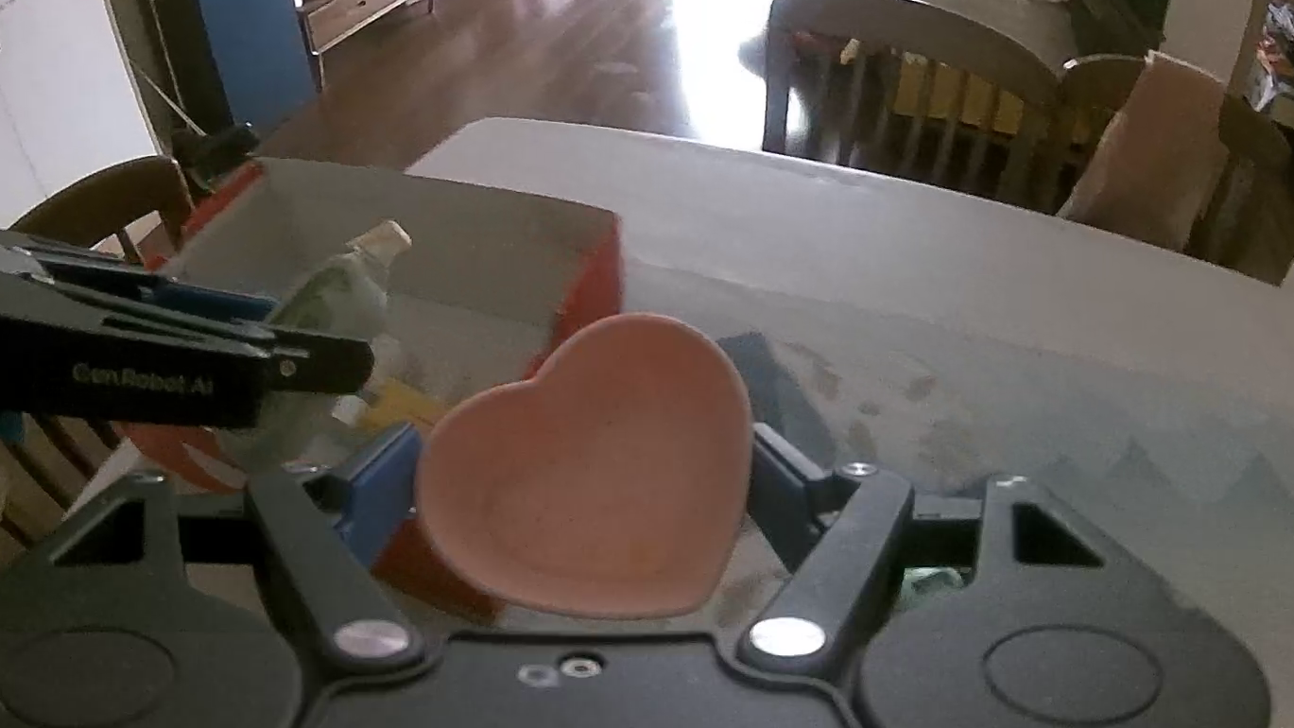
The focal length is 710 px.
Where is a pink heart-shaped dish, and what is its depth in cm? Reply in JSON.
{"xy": [588, 468], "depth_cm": 13.4}
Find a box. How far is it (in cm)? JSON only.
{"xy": [504, 232], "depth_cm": 44.0}
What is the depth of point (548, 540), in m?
0.13
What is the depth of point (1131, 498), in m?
0.33
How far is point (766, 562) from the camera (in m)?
0.34
